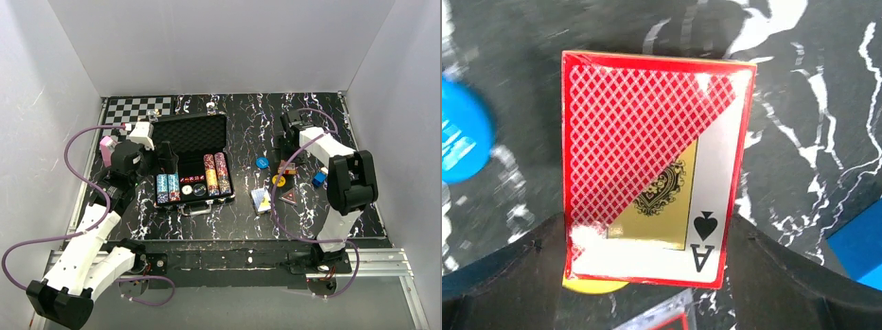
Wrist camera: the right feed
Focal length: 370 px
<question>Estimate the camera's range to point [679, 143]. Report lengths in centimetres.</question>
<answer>13.0 centimetres</answer>
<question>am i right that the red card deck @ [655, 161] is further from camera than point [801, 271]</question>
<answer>Yes</answer>
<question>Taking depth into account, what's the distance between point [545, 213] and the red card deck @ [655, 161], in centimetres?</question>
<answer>8.2 centimetres</answer>
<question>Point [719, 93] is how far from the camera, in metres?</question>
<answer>0.125 metres</answer>
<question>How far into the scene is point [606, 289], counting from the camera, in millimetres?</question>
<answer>208 millimetres</answer>
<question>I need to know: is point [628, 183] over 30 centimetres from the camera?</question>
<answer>No</answer>
